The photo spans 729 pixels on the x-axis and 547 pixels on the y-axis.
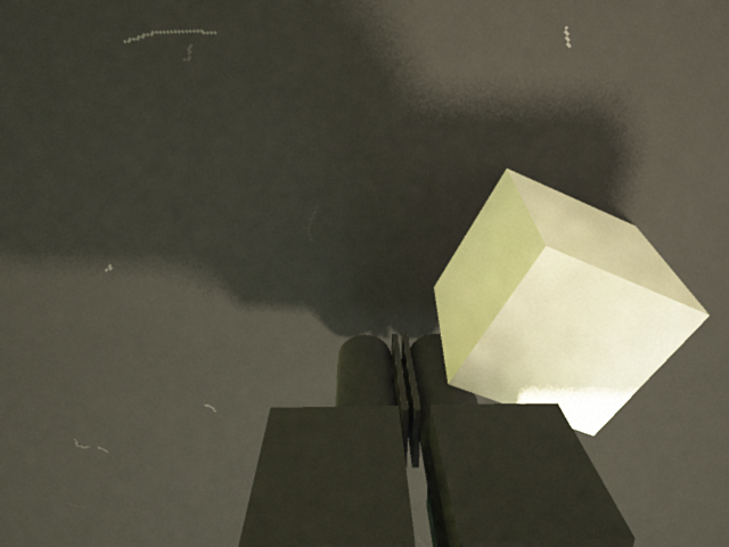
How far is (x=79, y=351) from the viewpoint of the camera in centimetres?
16.0

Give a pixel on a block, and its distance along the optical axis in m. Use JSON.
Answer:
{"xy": [558, 304], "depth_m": 0.104}

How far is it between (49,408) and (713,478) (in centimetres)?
21.2

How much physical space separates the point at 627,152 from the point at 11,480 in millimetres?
215

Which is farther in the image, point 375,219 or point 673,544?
point 673,544

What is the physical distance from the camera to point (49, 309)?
0.15 m

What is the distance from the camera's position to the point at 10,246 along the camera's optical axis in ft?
0.47

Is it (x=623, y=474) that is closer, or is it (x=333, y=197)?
(x=333, y=197)

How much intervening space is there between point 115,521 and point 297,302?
0.12 metres

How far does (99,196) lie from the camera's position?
0.13 meters

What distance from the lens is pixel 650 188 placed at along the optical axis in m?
0.13

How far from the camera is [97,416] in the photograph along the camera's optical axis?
0.17 meters

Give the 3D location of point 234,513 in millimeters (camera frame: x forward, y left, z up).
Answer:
(198, 46, -85)

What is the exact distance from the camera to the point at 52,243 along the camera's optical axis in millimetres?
141

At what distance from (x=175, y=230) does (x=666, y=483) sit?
6.80 inches

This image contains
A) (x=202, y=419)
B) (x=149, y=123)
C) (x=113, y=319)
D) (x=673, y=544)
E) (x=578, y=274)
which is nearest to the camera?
(x=578, y=274)

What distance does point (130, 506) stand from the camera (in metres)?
0.20

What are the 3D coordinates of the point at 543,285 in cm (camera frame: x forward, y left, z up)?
(10.1, -3.2, -0.2)
